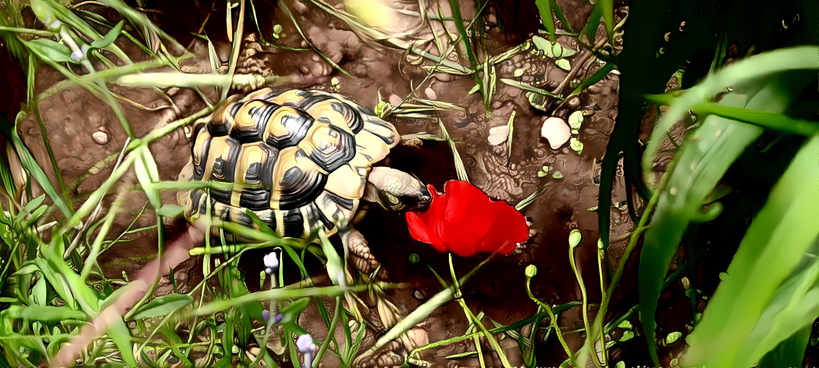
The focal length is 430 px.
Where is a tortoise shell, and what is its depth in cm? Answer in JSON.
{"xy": [285, 161], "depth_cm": 27.6}
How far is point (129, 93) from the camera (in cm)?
30.4
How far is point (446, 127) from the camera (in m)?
0.297
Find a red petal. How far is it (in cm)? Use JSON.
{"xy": [468, 221], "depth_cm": 21.9}
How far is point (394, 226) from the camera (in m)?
0.291
